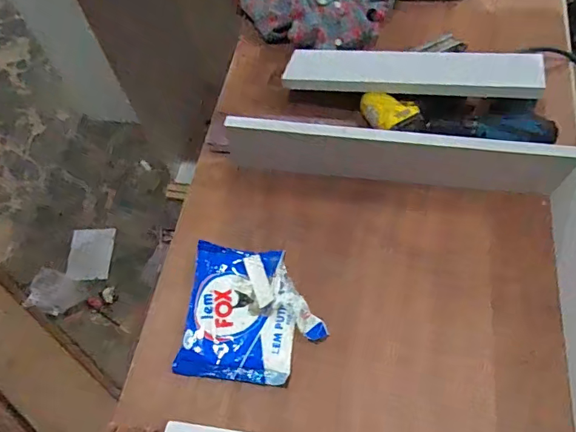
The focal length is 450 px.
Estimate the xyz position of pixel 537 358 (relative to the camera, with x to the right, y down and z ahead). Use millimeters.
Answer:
(320, 184, 551)

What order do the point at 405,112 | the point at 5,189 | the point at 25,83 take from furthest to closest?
the point at 25,83 > the point at 5,189 > the point at 405,112

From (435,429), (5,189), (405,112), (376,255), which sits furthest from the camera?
(5,189)

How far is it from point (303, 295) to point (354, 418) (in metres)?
0.17

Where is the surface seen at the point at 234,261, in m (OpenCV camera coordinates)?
(-0.073, 0.066, 0.629)

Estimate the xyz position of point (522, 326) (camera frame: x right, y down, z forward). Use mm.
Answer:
(312, 148, 577)

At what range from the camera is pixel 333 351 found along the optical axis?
0.57 metres

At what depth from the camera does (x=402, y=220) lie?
2.154 ft

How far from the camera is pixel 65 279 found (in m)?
1.66

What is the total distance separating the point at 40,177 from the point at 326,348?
180.9 cm

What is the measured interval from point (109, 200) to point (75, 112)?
0.43 meters

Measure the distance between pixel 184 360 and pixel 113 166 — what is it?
1551mm

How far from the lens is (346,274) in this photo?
2.023ft

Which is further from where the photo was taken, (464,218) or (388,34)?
(388,34)

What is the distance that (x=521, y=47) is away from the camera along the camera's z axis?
773mm

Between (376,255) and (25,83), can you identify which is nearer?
(376,255)

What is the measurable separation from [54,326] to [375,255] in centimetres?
134.9

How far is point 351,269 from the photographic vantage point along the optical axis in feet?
2.03

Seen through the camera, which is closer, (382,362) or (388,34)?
(382,362)

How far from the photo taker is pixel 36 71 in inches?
85.22

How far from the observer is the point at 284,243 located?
0.65m

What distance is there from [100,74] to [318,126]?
1.64 meters

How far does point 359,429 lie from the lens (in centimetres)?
52.5
